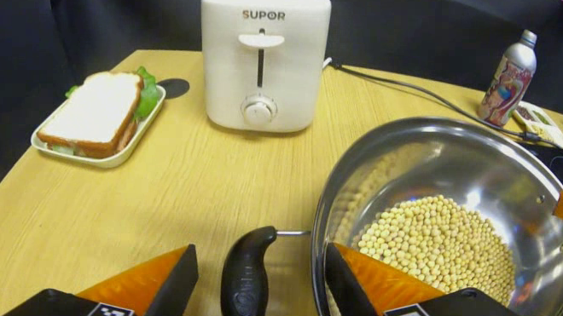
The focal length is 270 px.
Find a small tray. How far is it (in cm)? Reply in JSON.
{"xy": [121, 155], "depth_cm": 22.9}
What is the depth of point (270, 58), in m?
0.23
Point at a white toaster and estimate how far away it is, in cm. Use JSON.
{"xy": [265, 14], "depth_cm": 20.4}
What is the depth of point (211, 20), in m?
0.21
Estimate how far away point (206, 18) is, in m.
0.21
